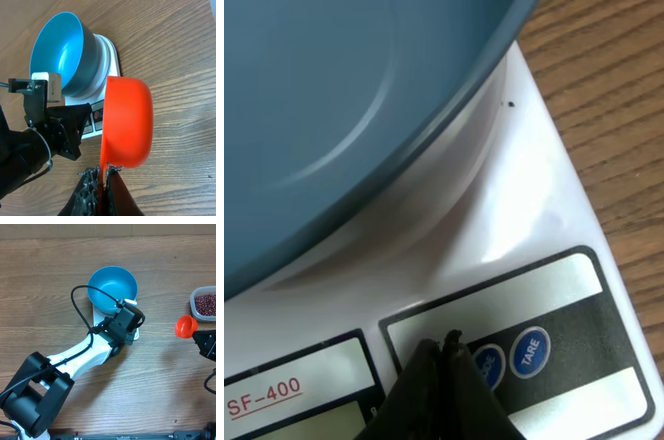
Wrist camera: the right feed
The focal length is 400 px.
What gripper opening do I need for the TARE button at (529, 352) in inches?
0.4in.
